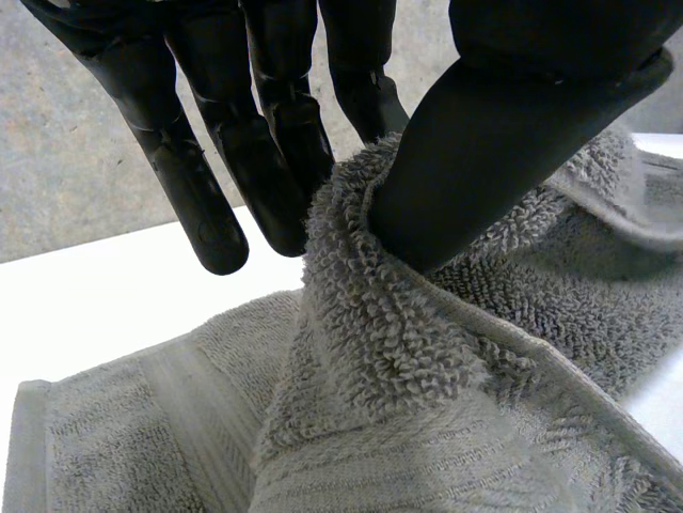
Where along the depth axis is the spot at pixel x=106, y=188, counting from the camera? It's about 0.581 m away.
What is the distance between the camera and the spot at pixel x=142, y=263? Close to 0.493 m.
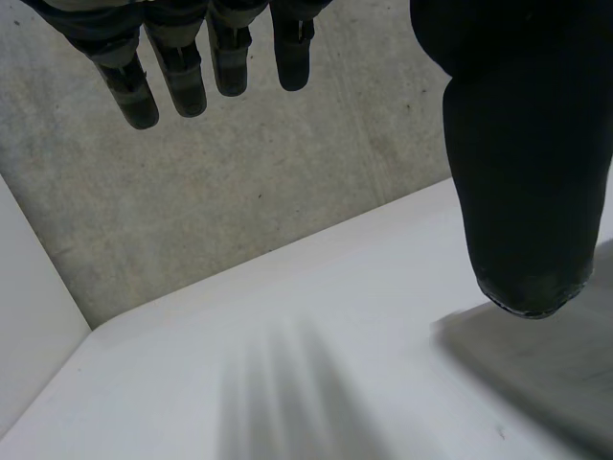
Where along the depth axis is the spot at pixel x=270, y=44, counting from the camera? It's about 0.614 m away.
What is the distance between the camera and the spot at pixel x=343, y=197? Close to 0.688 m.
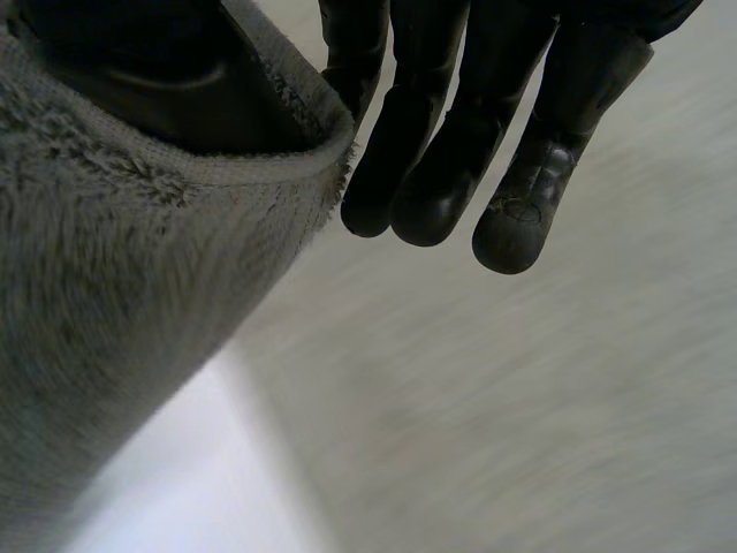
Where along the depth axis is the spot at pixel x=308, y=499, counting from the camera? It's about 0.559 m away.
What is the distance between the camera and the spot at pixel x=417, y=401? Close to 0.538 m.
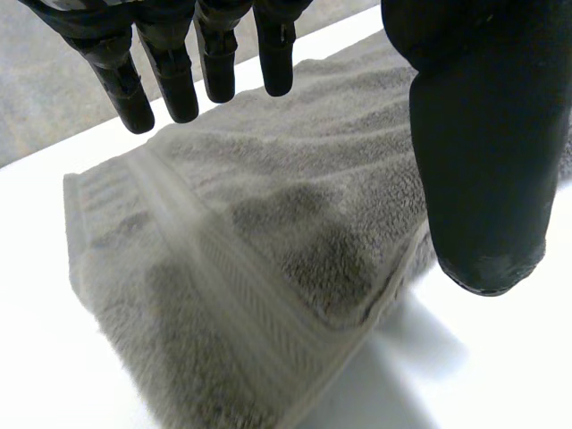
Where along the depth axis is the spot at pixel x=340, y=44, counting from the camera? It's about 0.613 m away.
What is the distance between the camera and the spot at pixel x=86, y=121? Close to 0.639 m.
